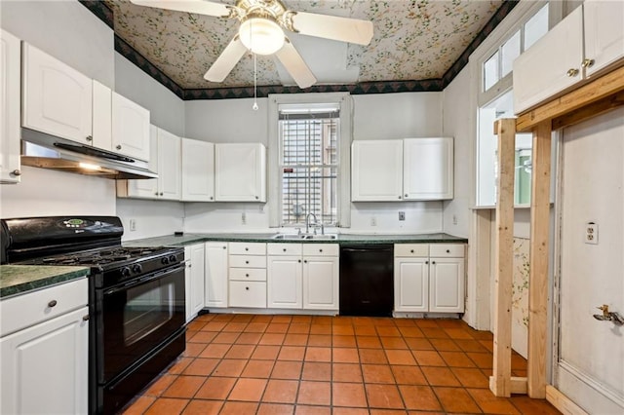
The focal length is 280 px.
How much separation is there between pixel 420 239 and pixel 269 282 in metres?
1.76

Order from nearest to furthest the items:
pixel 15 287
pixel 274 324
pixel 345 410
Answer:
1. pixel 15 287
2. pixel 345 410
3. pixel 274 324

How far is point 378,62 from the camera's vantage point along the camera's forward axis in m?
3.13

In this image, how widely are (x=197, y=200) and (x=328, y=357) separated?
2344 mm

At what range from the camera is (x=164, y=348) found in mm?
2029

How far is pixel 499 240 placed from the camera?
5.99 ft

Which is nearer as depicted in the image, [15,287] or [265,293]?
[15,287]

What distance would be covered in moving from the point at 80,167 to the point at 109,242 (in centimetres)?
63

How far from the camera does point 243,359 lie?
223cm

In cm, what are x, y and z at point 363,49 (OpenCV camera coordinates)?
(53, -163, 284)

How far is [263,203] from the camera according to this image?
12.2 ft

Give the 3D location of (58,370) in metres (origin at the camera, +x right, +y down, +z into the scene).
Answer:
(-1.20, 0.78, 1.31)

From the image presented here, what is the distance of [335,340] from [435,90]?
3237 millimetres

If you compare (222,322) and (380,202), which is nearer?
(222,322)

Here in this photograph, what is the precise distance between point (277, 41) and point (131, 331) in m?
1.95

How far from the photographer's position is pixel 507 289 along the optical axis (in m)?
1.82

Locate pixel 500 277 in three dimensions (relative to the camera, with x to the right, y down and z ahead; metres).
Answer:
(1.25, 0.46, 1.82)

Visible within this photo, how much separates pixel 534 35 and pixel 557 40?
0.87 m

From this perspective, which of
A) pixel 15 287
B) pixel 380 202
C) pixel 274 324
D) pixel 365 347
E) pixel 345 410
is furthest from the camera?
pixel 380 202

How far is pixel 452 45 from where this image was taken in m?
2.83

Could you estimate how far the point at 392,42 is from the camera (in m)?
2.75

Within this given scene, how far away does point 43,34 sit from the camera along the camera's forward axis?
5.98ft

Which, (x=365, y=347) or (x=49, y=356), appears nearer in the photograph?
(x=49, y=356)
